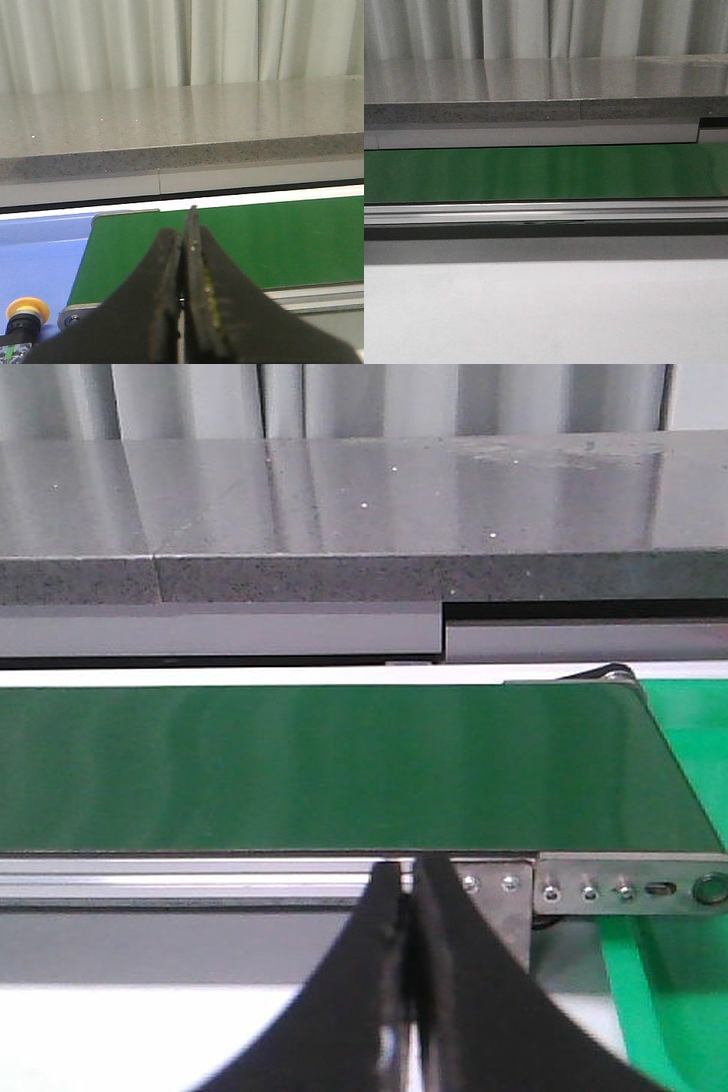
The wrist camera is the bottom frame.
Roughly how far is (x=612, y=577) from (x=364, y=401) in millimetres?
649

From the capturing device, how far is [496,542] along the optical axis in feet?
1.895

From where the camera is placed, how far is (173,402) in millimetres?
1088

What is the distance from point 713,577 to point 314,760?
367 mm

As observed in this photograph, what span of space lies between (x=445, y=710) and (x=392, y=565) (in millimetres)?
205

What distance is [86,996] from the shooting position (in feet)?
1.097

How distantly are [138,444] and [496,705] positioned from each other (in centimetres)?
80.5

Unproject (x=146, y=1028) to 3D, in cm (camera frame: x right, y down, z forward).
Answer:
(-8.9, 12.3, 31.7)

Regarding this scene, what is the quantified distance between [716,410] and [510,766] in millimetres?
939

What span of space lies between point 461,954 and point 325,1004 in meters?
0.017

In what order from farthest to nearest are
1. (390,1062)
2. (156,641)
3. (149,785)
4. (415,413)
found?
(415,413) > (156,641) > (149,785) > (390,1062)

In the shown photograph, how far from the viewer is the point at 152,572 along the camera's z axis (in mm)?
577

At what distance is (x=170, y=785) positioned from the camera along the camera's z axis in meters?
0.348

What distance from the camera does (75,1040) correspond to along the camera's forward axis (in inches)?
12.37

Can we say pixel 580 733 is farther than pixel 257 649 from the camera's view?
No

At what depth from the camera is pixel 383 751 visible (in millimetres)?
364

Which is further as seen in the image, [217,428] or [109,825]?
[217,428]

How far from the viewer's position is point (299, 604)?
594mm

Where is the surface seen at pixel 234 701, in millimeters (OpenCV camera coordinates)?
(-71, -15, 416)

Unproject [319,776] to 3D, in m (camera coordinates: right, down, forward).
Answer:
(-0.021, 0.022, 0.348)

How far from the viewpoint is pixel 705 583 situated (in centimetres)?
55.3

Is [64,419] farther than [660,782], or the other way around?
[64,419]

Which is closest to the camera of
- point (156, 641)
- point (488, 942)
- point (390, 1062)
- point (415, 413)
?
point (390, 1062)
